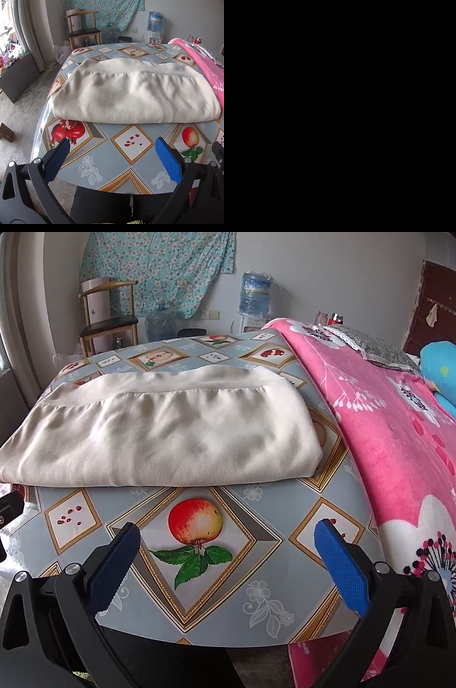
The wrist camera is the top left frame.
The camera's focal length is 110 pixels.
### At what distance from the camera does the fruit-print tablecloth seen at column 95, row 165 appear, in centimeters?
18.3 cm, roughly.

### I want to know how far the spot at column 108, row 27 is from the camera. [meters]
Looks like 1.343 m.

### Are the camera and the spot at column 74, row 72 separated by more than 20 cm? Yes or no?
yes

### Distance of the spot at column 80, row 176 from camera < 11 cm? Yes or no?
no

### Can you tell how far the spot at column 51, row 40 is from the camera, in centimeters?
It's roughly 110.2 cm from the lens.

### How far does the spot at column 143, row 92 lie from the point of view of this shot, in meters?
About 0.244 m.

